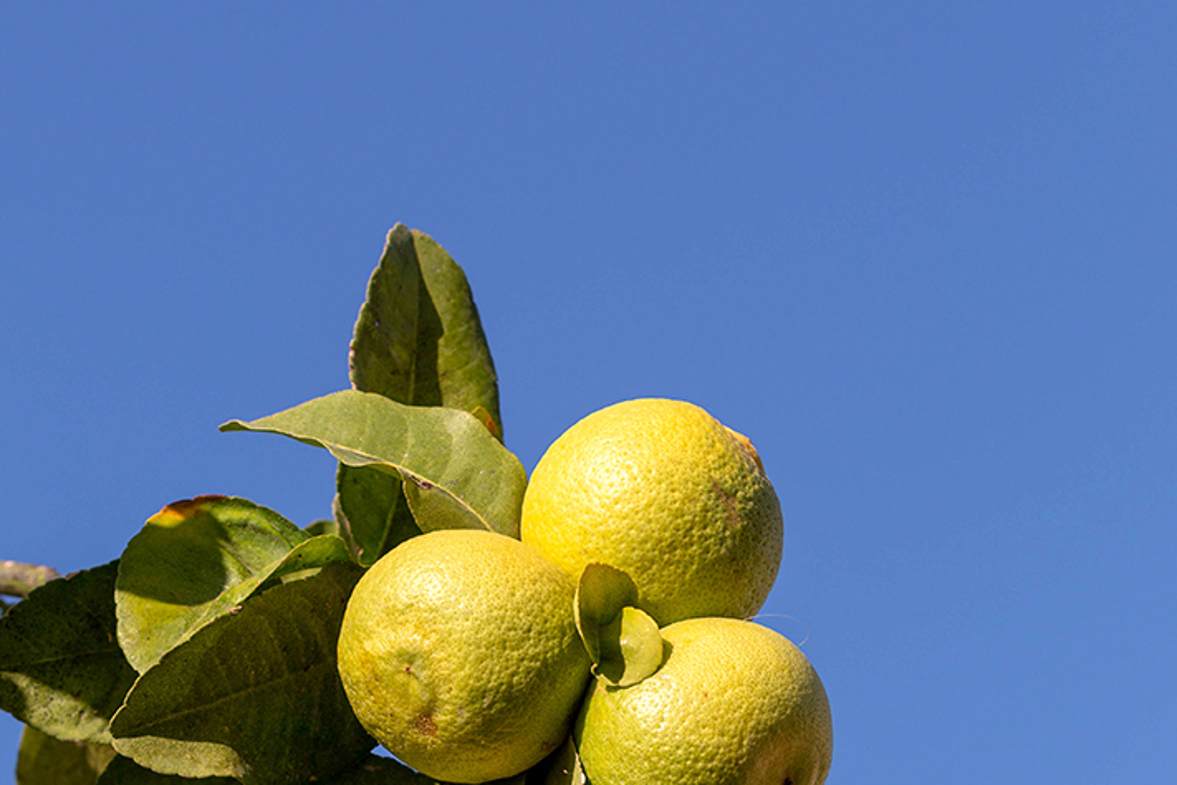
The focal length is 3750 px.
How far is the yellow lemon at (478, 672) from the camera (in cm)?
93.3
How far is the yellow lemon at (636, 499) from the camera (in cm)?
95.7
